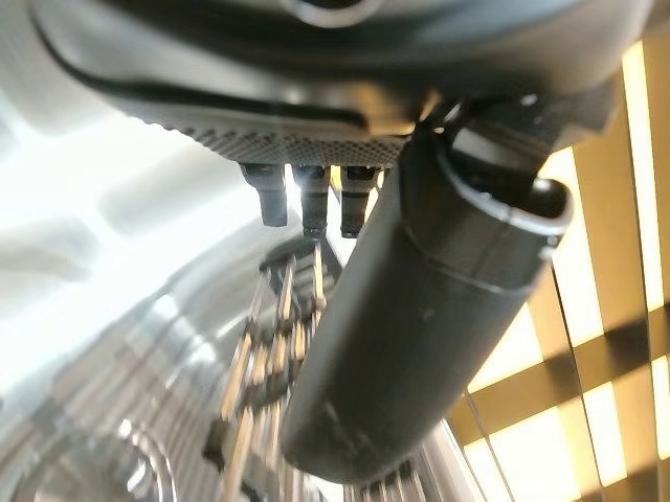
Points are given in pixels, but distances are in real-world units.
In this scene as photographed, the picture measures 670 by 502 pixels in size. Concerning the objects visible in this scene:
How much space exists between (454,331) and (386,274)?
0.015 metres

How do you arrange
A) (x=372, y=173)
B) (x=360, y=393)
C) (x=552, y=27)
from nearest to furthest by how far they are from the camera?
1. (x=552, y=27)
2. (x=360, y=393)
3. (x=372, y=173)

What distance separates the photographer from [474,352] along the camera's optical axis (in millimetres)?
56

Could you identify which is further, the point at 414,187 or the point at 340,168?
the point at 340,168

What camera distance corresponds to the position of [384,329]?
0.056 m

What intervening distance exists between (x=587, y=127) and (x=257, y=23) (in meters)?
0.053

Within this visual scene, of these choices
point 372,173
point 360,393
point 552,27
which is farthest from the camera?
point 372,173

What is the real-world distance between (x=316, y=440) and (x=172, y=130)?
0.073 m

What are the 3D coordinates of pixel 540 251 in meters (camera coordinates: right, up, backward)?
(0.029, 0.002, -0.048)

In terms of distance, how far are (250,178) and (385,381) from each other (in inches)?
3.50

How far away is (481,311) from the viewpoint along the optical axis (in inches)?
2.04

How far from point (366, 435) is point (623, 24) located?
8.0 cm

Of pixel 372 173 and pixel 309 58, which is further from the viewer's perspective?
pixel 372 173

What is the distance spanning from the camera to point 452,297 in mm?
51

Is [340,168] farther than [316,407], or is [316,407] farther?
[340,168]

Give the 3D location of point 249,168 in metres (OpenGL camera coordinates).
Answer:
(-0.035, 0.033, -0.111)

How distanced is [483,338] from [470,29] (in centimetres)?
4.6

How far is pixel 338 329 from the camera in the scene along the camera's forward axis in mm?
63

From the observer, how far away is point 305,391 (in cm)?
7.4

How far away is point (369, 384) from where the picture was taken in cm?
6.1

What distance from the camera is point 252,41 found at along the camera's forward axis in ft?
0.137

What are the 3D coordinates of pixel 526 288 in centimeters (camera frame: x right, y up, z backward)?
(2.8, -0.4, -5.1)

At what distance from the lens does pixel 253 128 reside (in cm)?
6.2
